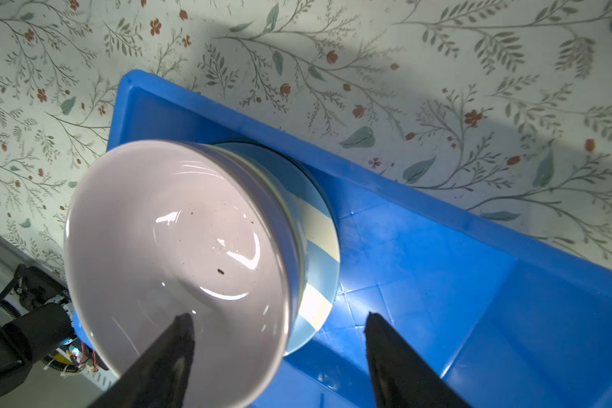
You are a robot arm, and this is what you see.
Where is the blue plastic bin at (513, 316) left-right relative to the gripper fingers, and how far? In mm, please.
right: 188 millimetres
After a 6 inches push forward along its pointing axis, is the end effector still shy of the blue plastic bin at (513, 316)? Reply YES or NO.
NO
